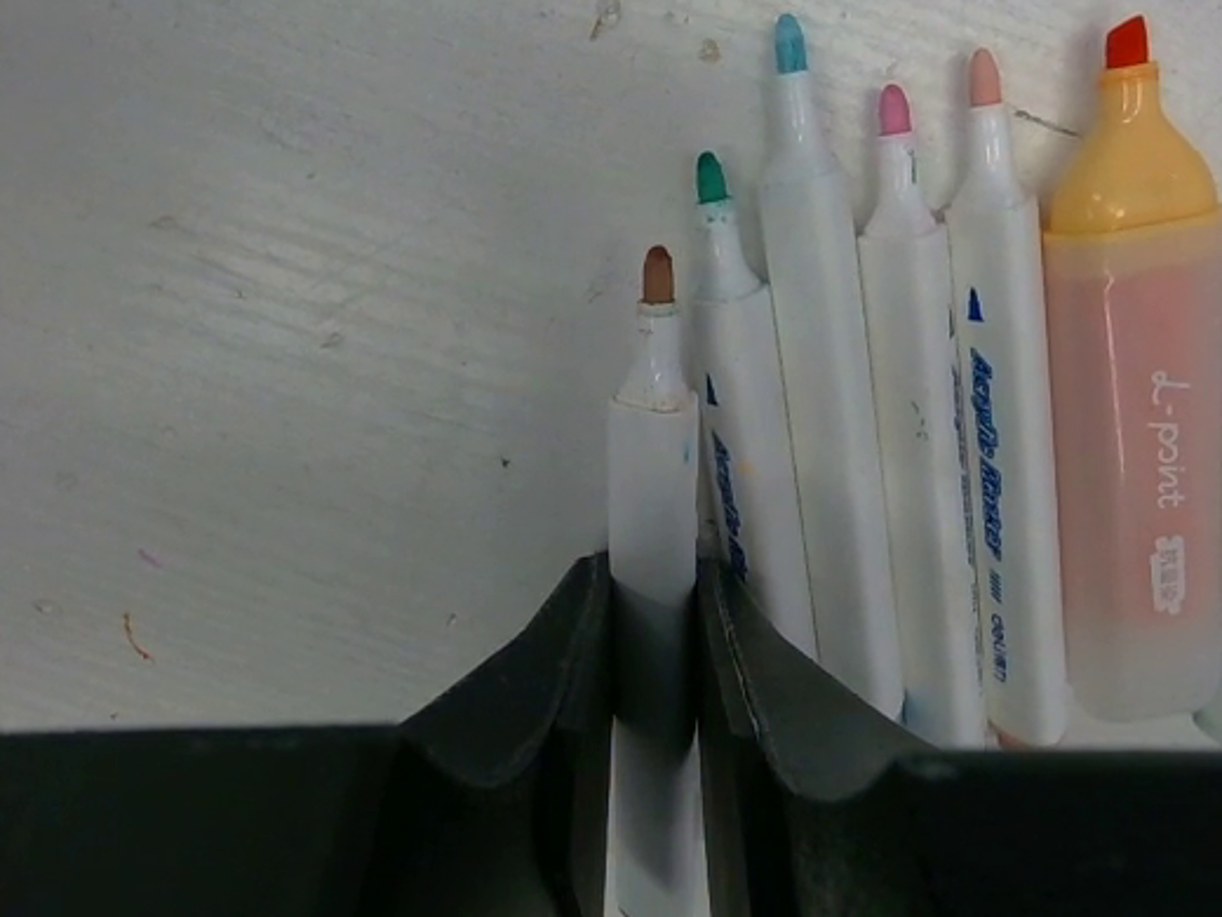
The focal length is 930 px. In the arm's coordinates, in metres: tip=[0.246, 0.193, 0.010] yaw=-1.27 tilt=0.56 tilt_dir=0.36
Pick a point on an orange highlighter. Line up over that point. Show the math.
Orange highlighter: pixel (1131, 236)
Going straight down, the gripper lands at: (653, 539)
Offset right in the image ~ 0.065 m
Offset up in the image ~ 0.050 m
Image right, in the arm's axes = (cos(yaw), sin(yaw)) = (cos(-1.27), sin(-1.27)) = (0.296, -0.955)
Image up, in the arm's axes = (-sin(yaw), cos(yaw)) = (0.955, 0.296)
Move = offset right * image right + offset up * image up = 0.065 * (0.296, -0.955) + 0.050 * (0.955, 0.296) = (0.067, -0.047) m
Goal = tip + move = (0.246, 0.193) + (0.067, -0.047) = (0.313, 0.146) m
Length of the move = sqrt(0.067**2 + (-0.047)**2) = 0.082 m
Lined up to begin with (within 0.02 m)? 0.082 >= 0.02, so no
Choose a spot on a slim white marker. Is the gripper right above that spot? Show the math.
Slim white marker: pixel (652, 415)
Going straight down, the gripper lands at: (653, 539)
Offset right in the image ~ 0.001 m
Offset up in the image ~ 0.027 m
Image right, in the arm's axes = (cos(yaw), sin(yaw)) = (cos(-1.27), sin(-1.27)) = (0.296, -0.955)
Image up, in the arm's axes = (-sin(yaw), cos(yaw)) = (0.955, 0.296)
Move = offset right * image right + offset up * image up = 0.001 * (0.296, -0.955) + 0.027 * (0.955, 0.296) = (0.026, 0.007) m
Goal = tip + move = (0.246, 0.193) + (0.026, 0.007) = (0.272, 0.200) m
Length of the move = sqrt(0.026**2 + 0.007**2) = 0.027 m
Lined up (within 0.02 m)? 0.027 >= 0.02, so no
